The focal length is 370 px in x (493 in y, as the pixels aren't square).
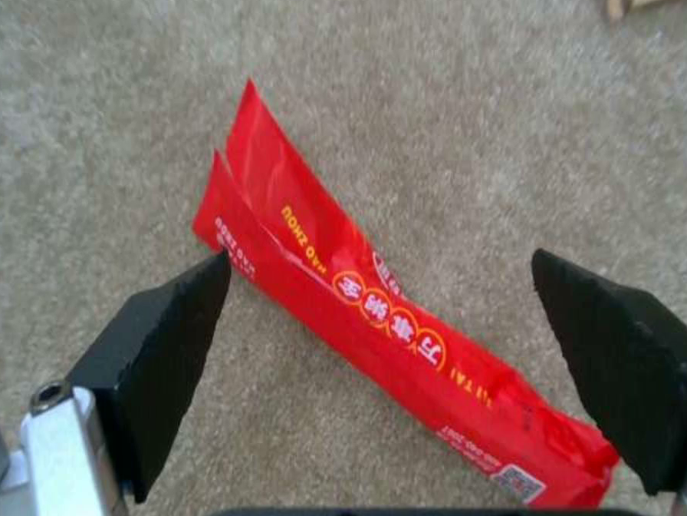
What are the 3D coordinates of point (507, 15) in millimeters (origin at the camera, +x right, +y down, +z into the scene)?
(109, -120, 243)

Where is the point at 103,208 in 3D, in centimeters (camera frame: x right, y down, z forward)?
(-13.5, -2.1, 21.2)

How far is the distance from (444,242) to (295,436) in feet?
0.370

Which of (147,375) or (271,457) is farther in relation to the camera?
(271,457)

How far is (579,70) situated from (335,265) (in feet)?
0.624

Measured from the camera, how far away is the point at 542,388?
0.636 feet

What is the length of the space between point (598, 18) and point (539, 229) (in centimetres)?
12.5

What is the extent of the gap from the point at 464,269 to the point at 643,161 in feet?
0.416

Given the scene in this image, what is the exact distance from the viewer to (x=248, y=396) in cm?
19.3

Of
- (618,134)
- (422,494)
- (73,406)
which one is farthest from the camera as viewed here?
(618,134)

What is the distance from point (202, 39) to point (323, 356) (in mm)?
166

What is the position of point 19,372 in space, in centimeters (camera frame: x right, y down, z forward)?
(-16.7, 4.4, 19.4)

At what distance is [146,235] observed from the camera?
0.688 feet

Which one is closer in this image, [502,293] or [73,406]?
[73,406]

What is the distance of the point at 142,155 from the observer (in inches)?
8.63

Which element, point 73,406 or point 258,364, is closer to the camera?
point 73,406

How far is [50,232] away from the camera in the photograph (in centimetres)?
20.9

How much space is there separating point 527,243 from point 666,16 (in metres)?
0.164

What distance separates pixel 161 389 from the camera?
0.272 ft

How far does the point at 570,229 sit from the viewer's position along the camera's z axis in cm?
21.3

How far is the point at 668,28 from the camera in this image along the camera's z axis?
242 millimetres

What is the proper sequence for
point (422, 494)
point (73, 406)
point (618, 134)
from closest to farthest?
point (73, 406), point (422, 494), point (618, 134)

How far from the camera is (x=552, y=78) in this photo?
9.21 inches
